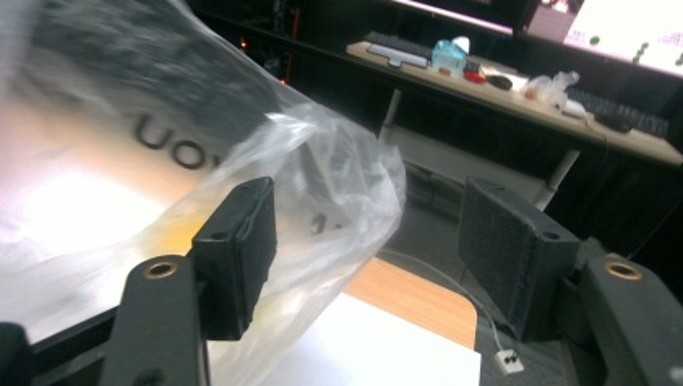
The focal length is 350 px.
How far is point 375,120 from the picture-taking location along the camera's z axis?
1.64m

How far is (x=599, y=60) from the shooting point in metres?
1.18

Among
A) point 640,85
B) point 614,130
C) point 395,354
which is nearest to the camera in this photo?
point 395,354

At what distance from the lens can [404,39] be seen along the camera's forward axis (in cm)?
145.5

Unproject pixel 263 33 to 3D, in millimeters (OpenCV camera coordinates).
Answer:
(-232, -477, 1047)

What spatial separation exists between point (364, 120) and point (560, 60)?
0.81m

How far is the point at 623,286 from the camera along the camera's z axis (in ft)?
0.20

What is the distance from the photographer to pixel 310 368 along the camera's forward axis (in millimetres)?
315

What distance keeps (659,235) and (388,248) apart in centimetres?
87.1

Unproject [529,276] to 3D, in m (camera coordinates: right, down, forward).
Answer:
(0.040, 0.018, 0.076)

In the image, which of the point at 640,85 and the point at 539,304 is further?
the point at 640,85

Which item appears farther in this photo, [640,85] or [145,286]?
[640,85]

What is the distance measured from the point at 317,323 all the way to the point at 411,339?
98 mm

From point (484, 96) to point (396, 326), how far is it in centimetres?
83.2

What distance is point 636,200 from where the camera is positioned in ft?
5.30

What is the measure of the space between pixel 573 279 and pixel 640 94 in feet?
4.92

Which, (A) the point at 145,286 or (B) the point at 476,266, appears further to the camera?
(B) the point at 476,266

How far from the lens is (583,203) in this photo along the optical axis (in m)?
1.70

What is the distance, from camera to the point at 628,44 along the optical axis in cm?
111.7

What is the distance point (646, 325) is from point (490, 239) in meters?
0.04

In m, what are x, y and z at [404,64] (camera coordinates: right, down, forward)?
(0.199, -0.406, 1.108)

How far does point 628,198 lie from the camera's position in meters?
1.63

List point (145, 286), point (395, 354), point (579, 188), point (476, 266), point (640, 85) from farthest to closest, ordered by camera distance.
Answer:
1. point (579, 188)
2. point (640, 85)
3. point (395, 354)
4. point (476, 266)
5. point (145, 286)
